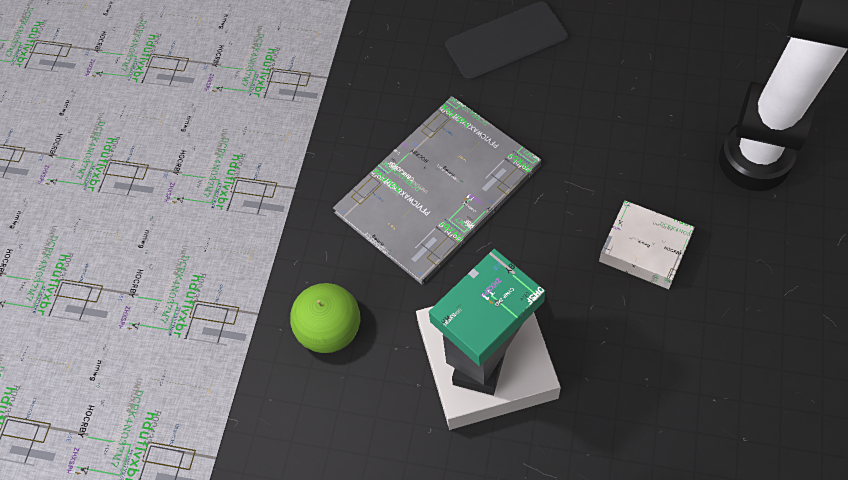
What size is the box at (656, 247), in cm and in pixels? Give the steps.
Physical span ~ 8.3 cm
Opposite edges: (611, 229), (681, 258)
Span in pixels = sqrt((681 - 611)**2 + (258 - 229)**2) = 76 px
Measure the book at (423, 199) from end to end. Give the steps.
Physical span ~ 21.2 cm
Opposite edges: (376, 247), (495, 128)
Span in pixels = sqrt((495 - 376)**2 + (247 - 128)**2) = 168 px
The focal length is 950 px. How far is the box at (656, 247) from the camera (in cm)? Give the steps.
Depth = focal length * physical span / span in pixels = 950 * 8.3 / 76 = 103.8 cm
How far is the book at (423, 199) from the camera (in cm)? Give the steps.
Depth = focal length * physical span / span in pixels = 950 * 21.2 / 168 = 119.9 cm
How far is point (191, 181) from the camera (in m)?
1.983
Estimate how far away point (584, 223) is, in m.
1.107
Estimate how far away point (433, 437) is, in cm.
100.2
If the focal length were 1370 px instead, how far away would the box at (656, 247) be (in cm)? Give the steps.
Depth = focal length * physical span / span in pixels = 1370 * 8.3 / 76 = 149.6 cm
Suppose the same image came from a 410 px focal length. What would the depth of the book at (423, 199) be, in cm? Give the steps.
Depth = focal length * physical span / span in pixels = 410 * 21.2 / 168 = 51.7 cm
